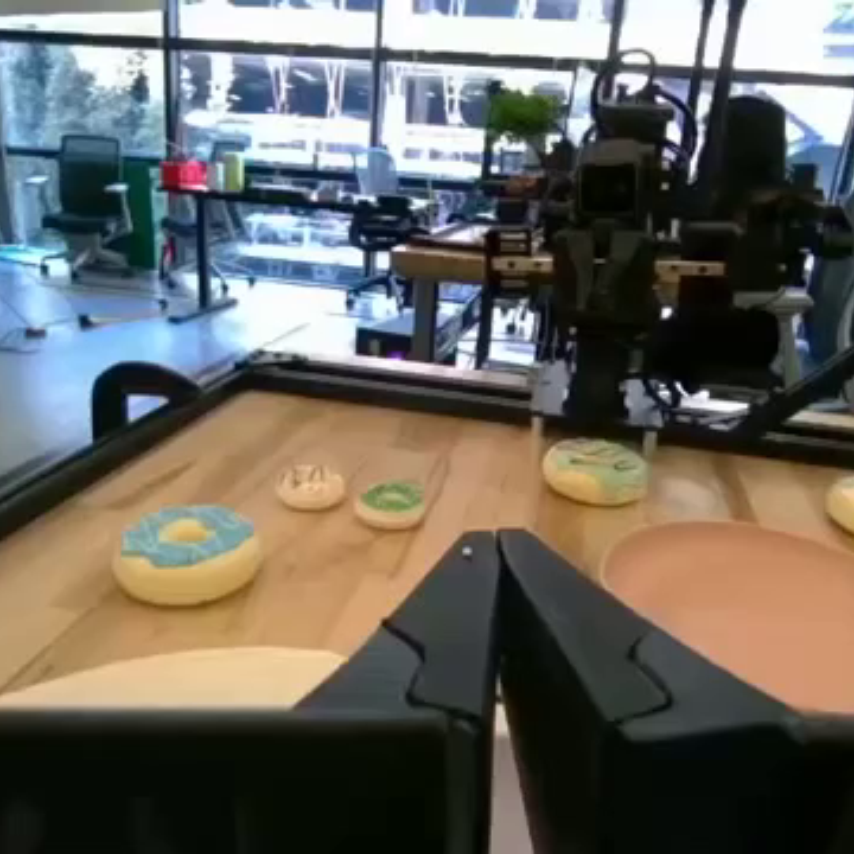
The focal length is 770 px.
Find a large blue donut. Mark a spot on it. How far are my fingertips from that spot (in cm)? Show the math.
Where the fingertips would meet: pixel (501, 569), depth ~ 11.0 cm
Large blue donut: pixel (143, 544), depth ~ 43.1 cm
Ahead = object depth - fingertip depth = 43.1 - 11.0 = 32.1 cm
Right of the fingertips ~ -17.1 cm
Down from the fingertips ~ 4.2 cm
Total distance = sqrt(ahead**2 + right**2 + down**2) = sqrt(32.1**2 + (-17.1)**2 + 4.2**2) = 36.6 cm
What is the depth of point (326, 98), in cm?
415.7
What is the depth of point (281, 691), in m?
0.362
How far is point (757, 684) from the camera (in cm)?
38.6
